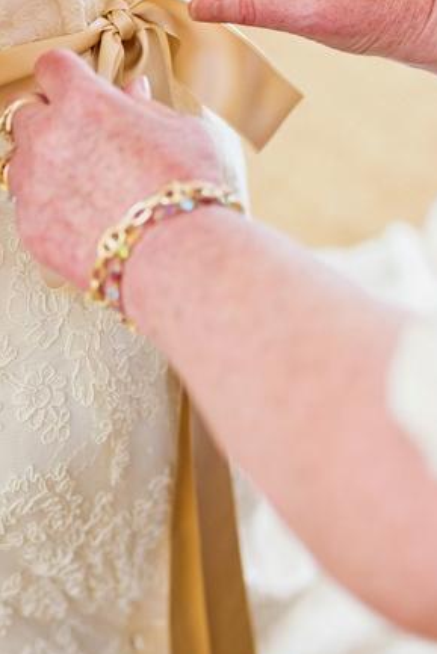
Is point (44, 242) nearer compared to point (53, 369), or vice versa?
point (44, 242)

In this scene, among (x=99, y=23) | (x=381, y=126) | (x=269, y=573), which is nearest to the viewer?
(x=99, y=23)

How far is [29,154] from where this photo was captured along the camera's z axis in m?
0.88

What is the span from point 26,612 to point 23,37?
1.56ft

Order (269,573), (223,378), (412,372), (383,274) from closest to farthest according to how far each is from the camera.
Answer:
(412,372) < (223,378) < (269,573) < (383,274)

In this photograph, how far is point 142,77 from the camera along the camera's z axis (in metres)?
1.00

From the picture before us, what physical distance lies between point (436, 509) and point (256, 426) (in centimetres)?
11

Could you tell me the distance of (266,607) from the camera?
1.73 m

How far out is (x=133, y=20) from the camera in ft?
3.41

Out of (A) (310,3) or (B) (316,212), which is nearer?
(A) (310,3)

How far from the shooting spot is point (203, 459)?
119 centimetres

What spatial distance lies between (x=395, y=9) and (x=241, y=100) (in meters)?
0.19

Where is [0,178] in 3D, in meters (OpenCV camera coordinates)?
(-0.14, -0.09, 0.90)

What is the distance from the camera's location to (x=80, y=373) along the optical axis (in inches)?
41.9

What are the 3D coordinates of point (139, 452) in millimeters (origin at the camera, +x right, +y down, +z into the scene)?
(-62, 98, 1137)

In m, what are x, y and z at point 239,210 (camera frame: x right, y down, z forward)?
(0.01, -0.07, 0.82)

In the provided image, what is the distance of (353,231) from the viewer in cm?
234

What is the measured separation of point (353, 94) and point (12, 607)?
162 cm

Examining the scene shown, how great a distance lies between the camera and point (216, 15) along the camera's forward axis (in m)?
1.10

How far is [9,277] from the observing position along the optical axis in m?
1.03

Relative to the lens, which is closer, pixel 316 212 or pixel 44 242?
pixel 44 242

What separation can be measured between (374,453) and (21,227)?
1.01 feet

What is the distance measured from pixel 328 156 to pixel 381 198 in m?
0.14
